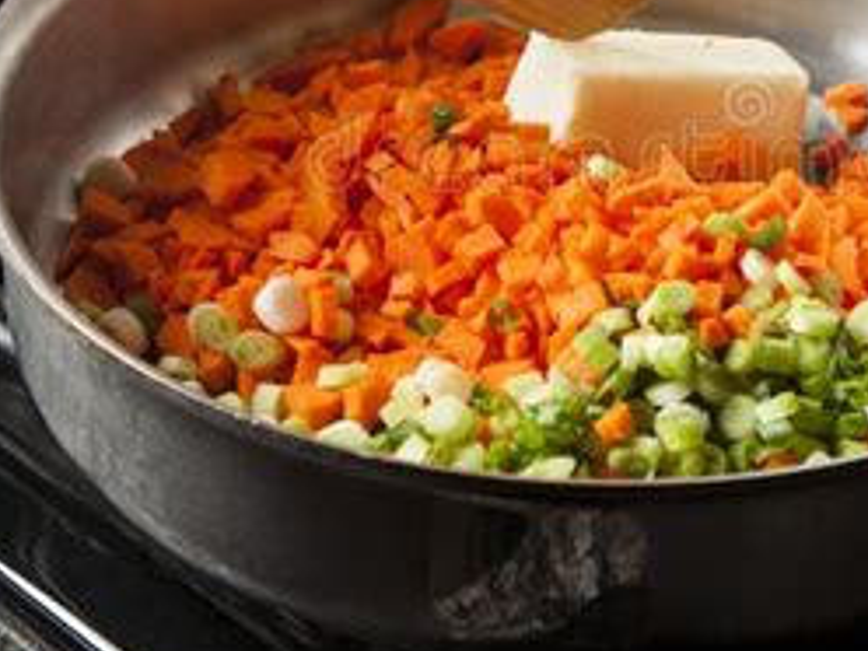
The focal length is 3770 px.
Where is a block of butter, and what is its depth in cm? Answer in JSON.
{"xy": [666, 99], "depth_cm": 86.8}
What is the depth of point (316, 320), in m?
0.813
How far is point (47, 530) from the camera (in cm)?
77.2
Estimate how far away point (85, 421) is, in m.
0.736
